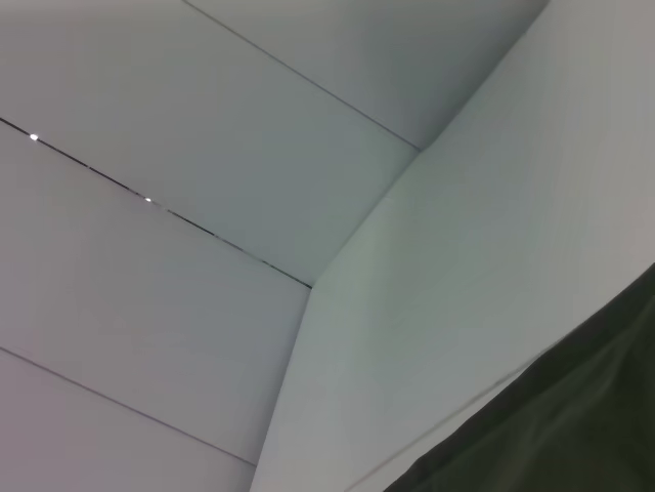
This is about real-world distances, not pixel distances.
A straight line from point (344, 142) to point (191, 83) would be 27.1 centimeters long.
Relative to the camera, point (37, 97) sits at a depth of 108.0 centimeters.
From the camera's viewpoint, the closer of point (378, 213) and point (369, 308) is point (369, 308).
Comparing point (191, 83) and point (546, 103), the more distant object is point (191, 83).
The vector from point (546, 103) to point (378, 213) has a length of 46.1 centimeters.
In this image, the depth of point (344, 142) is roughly 106.4 centimeters.
